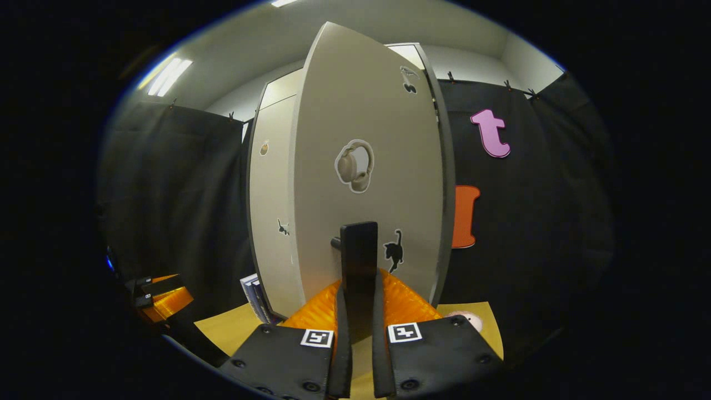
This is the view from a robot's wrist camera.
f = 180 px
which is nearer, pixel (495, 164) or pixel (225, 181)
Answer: Pixel (495, 164).
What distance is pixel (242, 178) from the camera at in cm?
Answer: Approximately 120.0cm.
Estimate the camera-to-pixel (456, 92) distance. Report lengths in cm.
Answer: Approximately 76.8cm.
